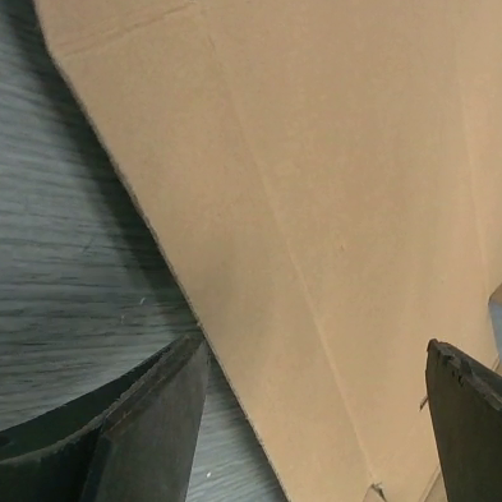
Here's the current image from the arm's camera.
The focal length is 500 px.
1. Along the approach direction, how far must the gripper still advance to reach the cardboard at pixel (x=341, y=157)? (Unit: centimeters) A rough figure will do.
11cm
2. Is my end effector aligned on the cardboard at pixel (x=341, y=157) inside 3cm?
Yes
